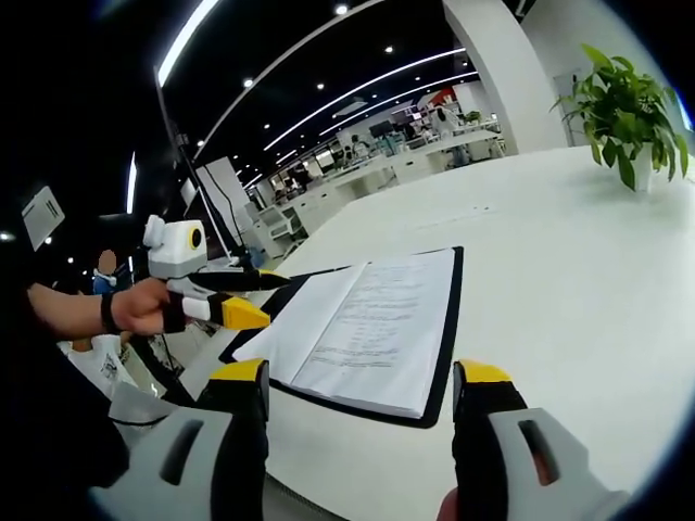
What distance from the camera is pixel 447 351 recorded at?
0.757 ft

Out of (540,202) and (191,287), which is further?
(540,202)

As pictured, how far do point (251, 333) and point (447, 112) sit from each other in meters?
4.797

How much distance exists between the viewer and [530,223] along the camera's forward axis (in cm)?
34.7

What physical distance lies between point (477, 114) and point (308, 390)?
592.9cm

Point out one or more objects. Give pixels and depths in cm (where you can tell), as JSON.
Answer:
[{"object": "green leafy plant", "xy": [624, 103]}, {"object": "printed white page", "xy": [380, 320], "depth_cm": 31.8}]

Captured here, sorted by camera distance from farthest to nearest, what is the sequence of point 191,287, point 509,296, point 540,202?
1. point 540,202
2. point 509,296
3. point 191,287

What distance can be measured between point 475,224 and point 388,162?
2.312m

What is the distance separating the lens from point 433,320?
0.271 metres

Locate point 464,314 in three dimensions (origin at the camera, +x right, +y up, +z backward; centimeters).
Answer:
(13.7, -6.2, -26.6)

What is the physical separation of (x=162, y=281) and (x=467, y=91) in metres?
7.756

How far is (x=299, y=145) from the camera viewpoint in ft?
17.490

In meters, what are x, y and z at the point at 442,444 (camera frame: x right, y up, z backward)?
(0.075, -0.157, -0.146)

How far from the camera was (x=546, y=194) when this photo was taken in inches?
15.56

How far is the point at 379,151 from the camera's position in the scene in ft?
17.362

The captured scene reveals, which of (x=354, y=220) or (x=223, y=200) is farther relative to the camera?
(x=223, y=200)

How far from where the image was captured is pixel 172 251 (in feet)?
0.638

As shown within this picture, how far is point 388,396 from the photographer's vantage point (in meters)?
0.202
